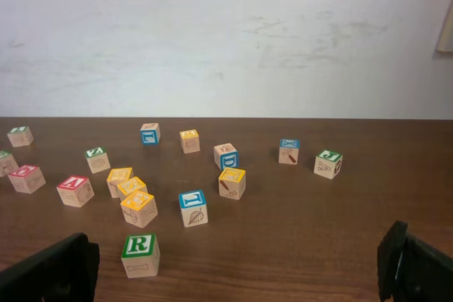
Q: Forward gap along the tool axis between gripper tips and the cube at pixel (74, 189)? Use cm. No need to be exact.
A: 24 cm
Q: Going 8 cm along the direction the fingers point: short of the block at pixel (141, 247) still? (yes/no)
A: yes
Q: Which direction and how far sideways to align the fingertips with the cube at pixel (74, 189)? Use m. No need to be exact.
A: left 0.21 m
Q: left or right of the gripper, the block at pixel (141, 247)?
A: left
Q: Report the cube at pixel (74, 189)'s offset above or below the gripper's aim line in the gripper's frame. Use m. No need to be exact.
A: down 0.13 m
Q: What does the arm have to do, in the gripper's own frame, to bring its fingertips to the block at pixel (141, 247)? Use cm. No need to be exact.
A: left 9 cm / down 13 cm / forward 14 cm
